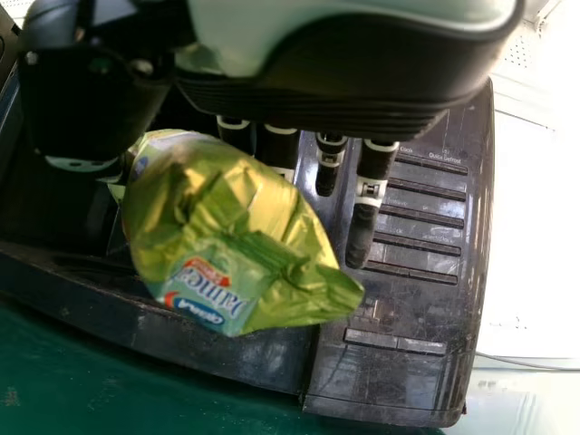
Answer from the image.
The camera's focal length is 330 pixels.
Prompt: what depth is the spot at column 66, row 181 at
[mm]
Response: about 386 mm

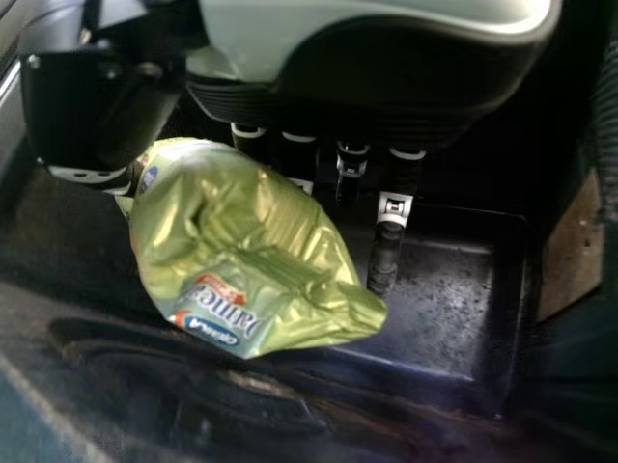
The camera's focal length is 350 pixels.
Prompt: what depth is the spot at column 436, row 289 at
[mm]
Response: about 310 mm

